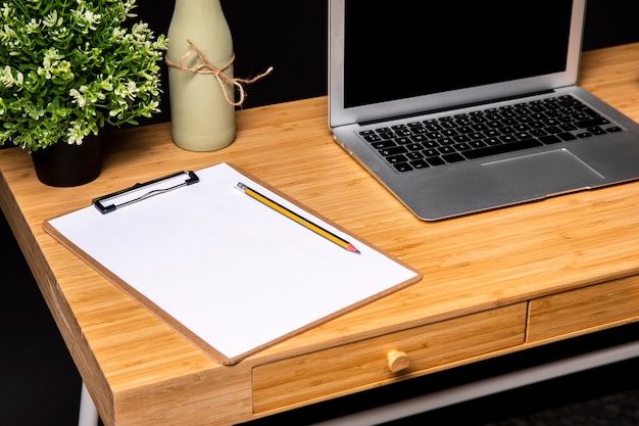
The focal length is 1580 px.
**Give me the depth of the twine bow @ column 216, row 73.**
168.3 centimeters

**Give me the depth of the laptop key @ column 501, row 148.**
171.7 centimeters

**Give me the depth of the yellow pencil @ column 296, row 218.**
159.2 centimeters

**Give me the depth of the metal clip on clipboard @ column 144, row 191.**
164.1 centimeters

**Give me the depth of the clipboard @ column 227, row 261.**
152.8 centimeters

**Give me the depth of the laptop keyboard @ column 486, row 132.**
174.7 centimeters

